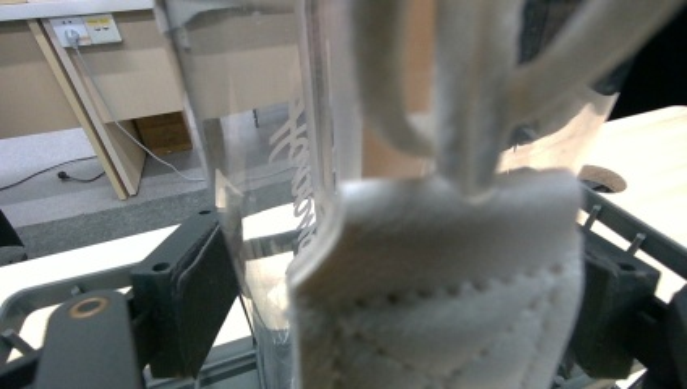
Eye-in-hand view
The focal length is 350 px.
1. depth of the spot at pixel (x=107, y=42)
1.124 m
2. The spot at pixel (x=64, y=179) vs the spot at pixel (x=614, y=305): is the first one farther from the camera? Return a boolean.
True
3. I'm trying to figure out if the spot at pixel (x=25, y=308) or the spot at pixel (x=93, y=81) is closer to the camera. Which?
The spot at pixel (x=25, y=308)
4. in the picture how much farther away the spot at pixel (x=673, y=185) is than the spot at pixel (x=597, y=216)
0.175 m
